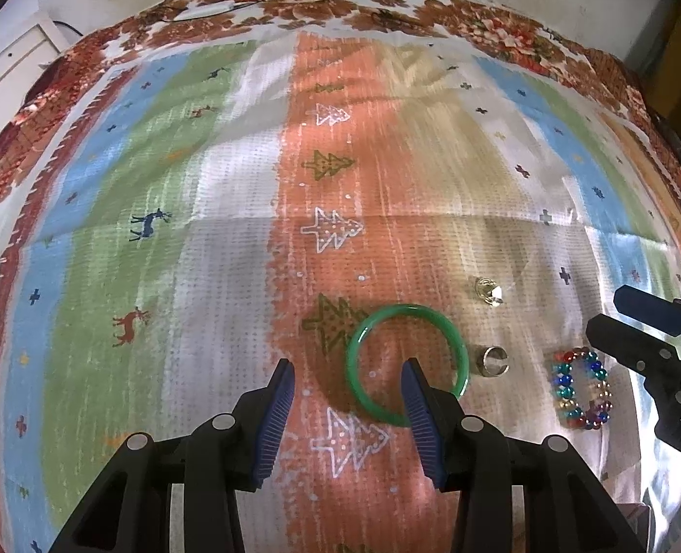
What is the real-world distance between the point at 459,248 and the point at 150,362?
8.66 inches

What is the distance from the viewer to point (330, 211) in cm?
21.3

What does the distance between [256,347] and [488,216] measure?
0.650ft

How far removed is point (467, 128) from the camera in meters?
0.276

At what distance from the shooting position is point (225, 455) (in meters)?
0.063

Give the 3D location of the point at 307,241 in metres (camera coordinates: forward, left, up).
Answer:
(0.200, 0.022, 0.023)

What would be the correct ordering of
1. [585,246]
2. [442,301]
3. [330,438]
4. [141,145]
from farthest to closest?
[141,145]
[585,246]
[442,301]
[330,438]

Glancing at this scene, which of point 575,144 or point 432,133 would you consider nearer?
point 432,133

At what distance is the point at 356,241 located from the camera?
0.664 ft

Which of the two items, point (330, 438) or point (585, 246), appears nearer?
point (330, 438)

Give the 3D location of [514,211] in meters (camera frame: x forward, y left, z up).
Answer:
(0.223, -0.149, 0.058)

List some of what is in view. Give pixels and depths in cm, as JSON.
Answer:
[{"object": "patterned cloth", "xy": [391, 178], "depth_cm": 23.1}]

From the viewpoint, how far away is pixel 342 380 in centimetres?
15.9

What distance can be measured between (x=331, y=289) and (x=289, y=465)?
0.350 ft

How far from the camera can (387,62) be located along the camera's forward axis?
33.7 centimetres

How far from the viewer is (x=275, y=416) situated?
8.9 centimetres

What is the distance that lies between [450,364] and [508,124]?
304 mm

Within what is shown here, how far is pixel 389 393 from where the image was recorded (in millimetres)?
158
